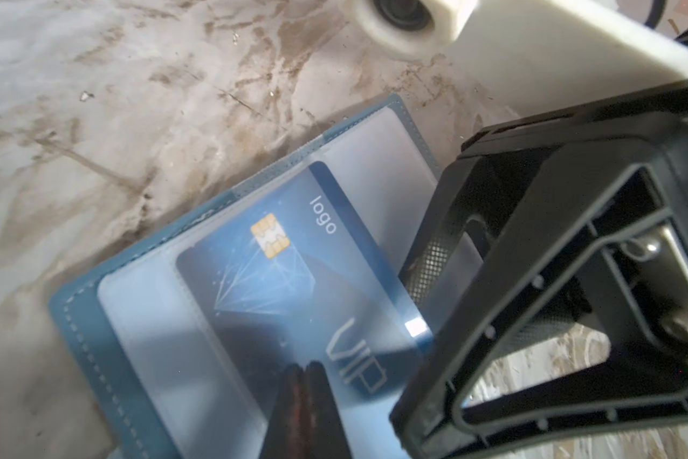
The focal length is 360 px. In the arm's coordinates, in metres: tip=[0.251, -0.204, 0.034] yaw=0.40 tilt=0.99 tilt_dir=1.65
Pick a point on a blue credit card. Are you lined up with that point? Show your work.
Blue credit card: at (290, 277)
Spot straight below the gripper: (264, 388)
Gap right in the image ≈ -0.001 m
Gap up in the image ≈ 0.029 m
Image right, in the arm's axes = (cos(yaw), sin(yaw)) = (cos(0.40), sin(0.40)) = (0.921, 0.389)
Image up, in the arm's axes = (-sin(yaw), cos(yaw)) = (-0.389, 0.921)
Move = gap right * image right + gap up * image up = -0.001 * (0.921, 0.389) + 0.029 * (-0.389, 0.921) = (-0.012, 0.026) m
Goal = tip + move = (0.251, -0.204) + (-0.012, 0.026) = (0.239, -0.178) m
Length of the move = sqrt((-0.012)^2 + 0.026^2) = 0.029 m
Lined up (within 0.02 m)? 0.029 >= 0.02, so no
